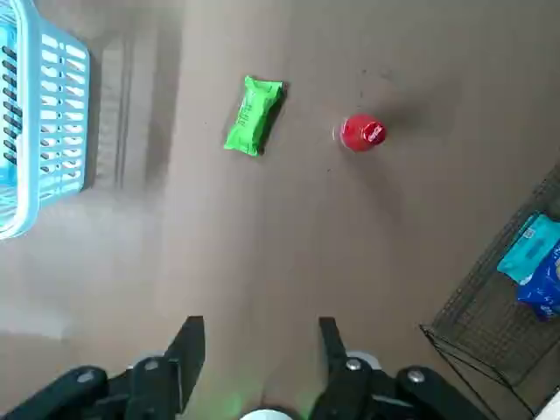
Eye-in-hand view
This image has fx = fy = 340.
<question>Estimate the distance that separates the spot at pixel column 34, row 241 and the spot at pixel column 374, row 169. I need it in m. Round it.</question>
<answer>0.64 m.</answer>
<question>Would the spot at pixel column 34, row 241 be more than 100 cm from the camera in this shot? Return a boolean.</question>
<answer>False</answer>
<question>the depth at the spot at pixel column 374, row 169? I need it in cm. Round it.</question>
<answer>58 cm.</answer>
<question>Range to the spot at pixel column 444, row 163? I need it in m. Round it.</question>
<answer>0.58 m.</answer>
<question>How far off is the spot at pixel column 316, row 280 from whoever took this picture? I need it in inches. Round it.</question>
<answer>25 in.</answer>
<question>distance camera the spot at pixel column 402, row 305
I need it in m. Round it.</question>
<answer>0.64 m.</answer>
